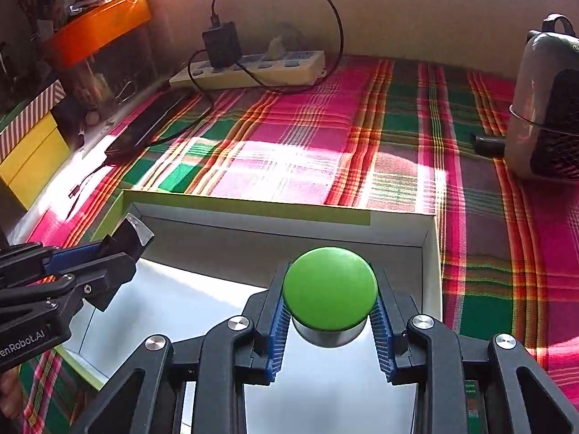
Horizontal move in the image needed to bring the green-capped knob to the small heater: right.
the depth move for the small heater to reach the green-capped knob, relative to the camera, is closer
Along the image's vertical axis, the green-capped knob is displaced from the small heater in this direction: down.
